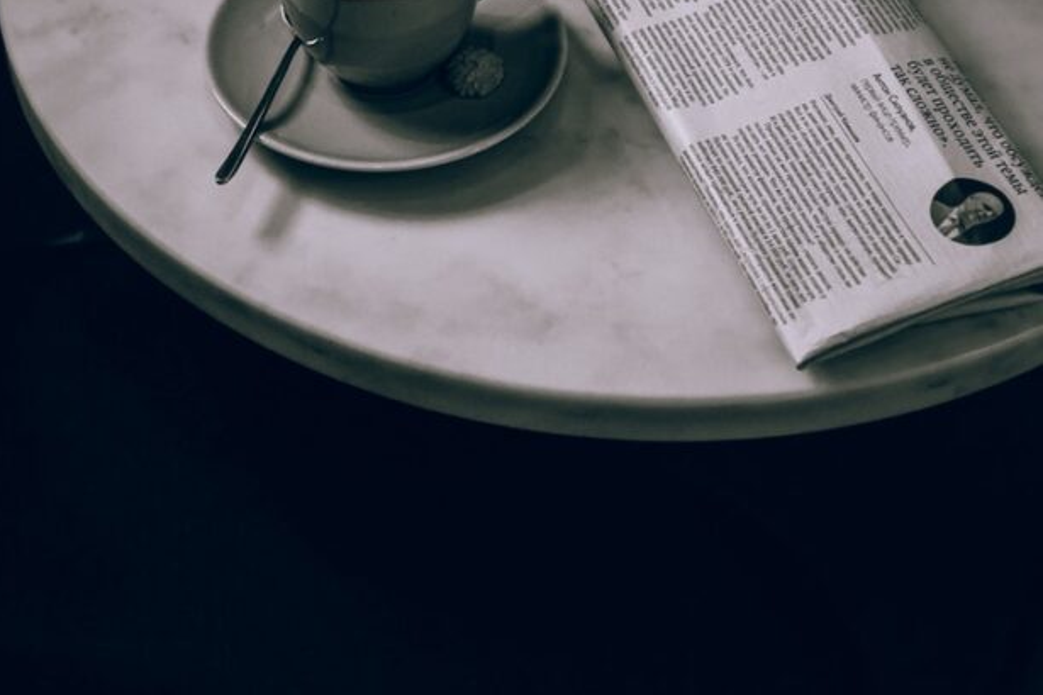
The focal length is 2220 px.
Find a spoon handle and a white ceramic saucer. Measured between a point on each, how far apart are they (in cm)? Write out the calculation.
Spoon handle: at (256, 116), depth ≈ 91.2 cm
White ceramic saucer: at (384, 119), depth ≈ 92.7 cm
Difference across the image ≈ 5.2 cm
Depth difference = 92.7 - 91.2 = 1.5 cm
Straight-line distance = √(difference across the image² + depth difference²) = √(5.2² + 1.5²) = 5.4 cm
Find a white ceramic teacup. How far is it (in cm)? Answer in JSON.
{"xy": [394, 12], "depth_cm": 88.7}
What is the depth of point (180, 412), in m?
1.00
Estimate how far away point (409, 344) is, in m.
0.85
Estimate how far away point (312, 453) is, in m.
0.98
